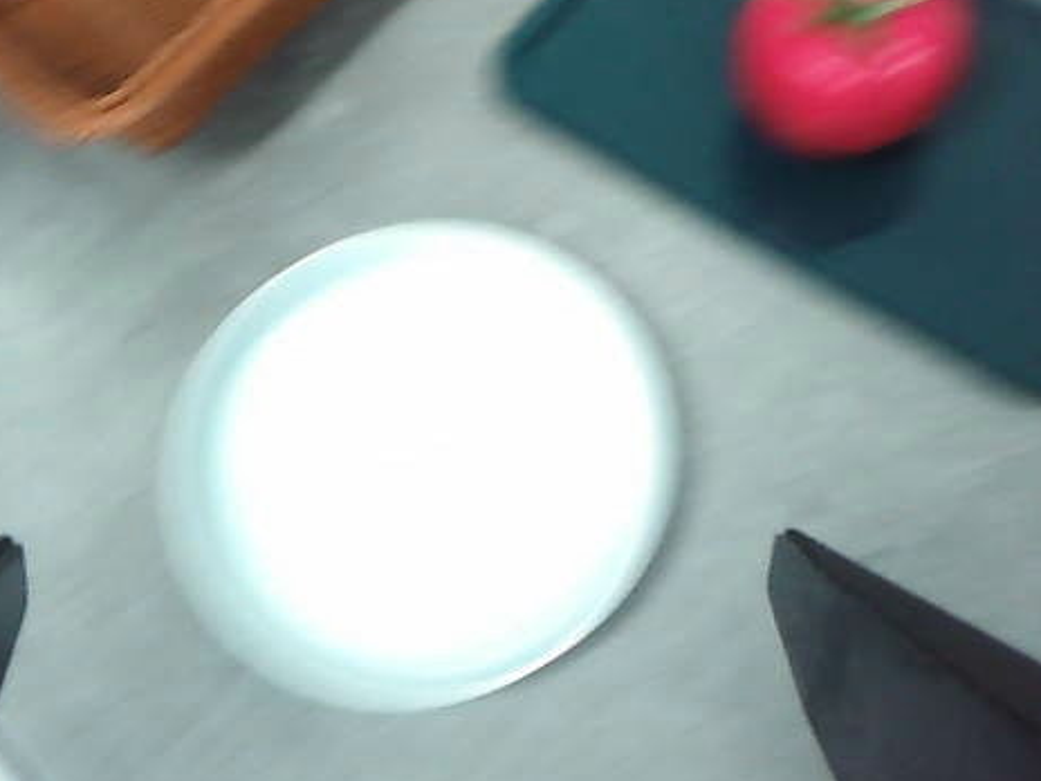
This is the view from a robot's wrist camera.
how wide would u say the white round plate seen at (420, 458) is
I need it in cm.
19.9
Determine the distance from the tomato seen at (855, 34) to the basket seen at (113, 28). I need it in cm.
34.6
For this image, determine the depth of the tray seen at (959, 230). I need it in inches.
14.9
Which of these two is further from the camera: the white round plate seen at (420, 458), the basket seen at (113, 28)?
basket
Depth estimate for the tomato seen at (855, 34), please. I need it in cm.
35.3
